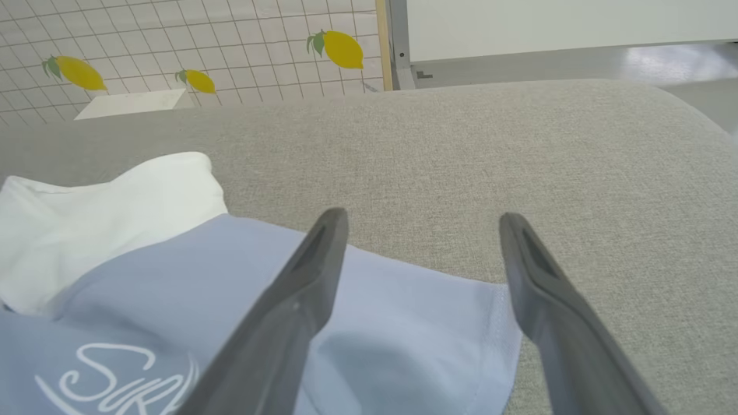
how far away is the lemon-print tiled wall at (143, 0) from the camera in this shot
~77.6 centimetres
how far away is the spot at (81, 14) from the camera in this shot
~79.8 centimetres
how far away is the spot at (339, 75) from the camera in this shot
~89.0 centimetres
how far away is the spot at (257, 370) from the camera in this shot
~6.5 centimetres
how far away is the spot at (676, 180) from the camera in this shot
~26.4 centimetres
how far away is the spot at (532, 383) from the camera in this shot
~17.7 centimetres
